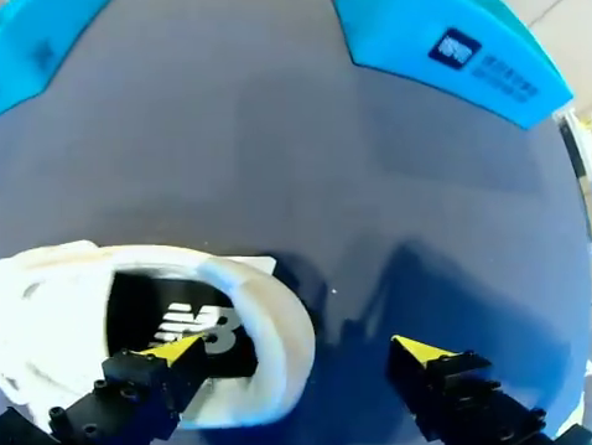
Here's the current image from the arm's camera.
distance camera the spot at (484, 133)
The depth is 28.1 cm.
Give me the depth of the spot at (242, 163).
Roughly 20.5 cm from the viewpoint.
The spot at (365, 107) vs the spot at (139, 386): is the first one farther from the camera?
Yes
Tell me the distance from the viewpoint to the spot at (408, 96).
Its depth is about 26.2 cm.
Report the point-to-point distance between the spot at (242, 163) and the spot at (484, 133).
Best guess: 32.6 cm.
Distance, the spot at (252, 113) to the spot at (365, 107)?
I get 11.5 cm.
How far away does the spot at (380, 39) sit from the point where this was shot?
It's about 21.7 cm away.
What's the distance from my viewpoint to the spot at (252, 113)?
Approximately 21.8 cm.
